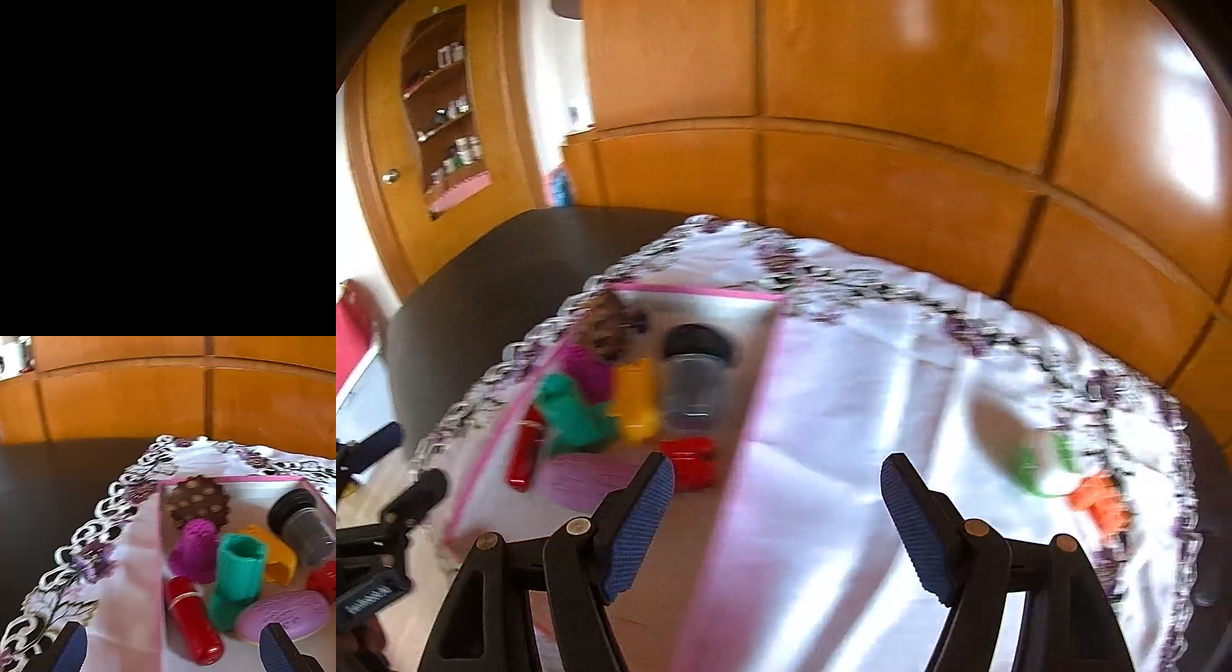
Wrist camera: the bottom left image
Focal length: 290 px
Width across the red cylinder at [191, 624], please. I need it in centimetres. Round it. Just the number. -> 2
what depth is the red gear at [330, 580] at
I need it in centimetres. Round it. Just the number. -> 22
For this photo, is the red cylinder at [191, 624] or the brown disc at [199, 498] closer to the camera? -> red cylinder
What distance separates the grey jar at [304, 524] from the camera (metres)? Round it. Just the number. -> 0.25
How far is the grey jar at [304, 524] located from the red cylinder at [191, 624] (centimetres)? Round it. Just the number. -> 14
